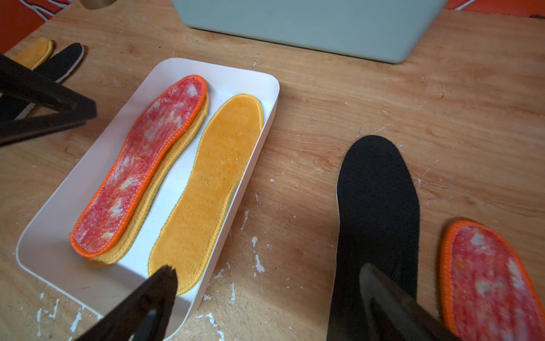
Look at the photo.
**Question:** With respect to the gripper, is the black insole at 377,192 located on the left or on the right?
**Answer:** Looks like right.

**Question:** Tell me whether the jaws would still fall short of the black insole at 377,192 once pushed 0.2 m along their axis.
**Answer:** No

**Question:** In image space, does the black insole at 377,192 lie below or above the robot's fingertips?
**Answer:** The black insole at 377,192 appears above the robot's fingertips in the 2D image.

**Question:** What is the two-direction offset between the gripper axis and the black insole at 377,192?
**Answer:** The gripper should go 0.118 m right and 0.028 m down.

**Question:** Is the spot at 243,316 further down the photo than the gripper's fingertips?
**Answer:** Yes.

